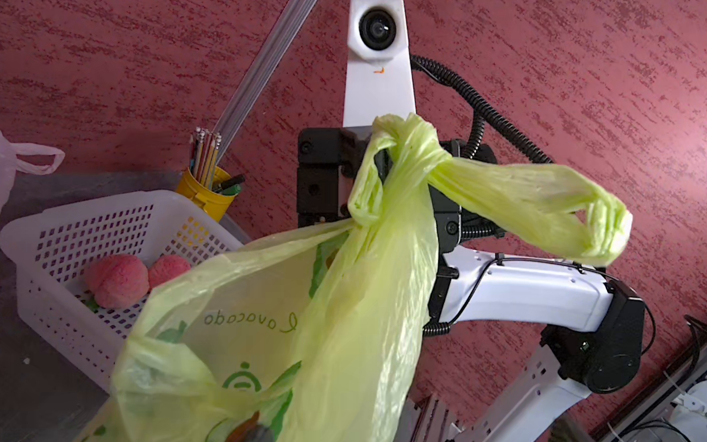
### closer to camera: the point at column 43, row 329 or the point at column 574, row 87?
the point at column 43, row 329

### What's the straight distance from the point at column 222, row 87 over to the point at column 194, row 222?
approx. 35.0 cm

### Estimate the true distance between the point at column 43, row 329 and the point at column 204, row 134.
approx. 33.5 cm

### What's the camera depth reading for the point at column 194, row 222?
approx. 66.9 cm

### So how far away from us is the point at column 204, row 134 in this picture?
approx. 69.8 cm

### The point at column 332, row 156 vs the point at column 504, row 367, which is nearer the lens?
the point at column 332, row 156

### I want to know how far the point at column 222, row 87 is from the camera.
approx. 89.1 cm

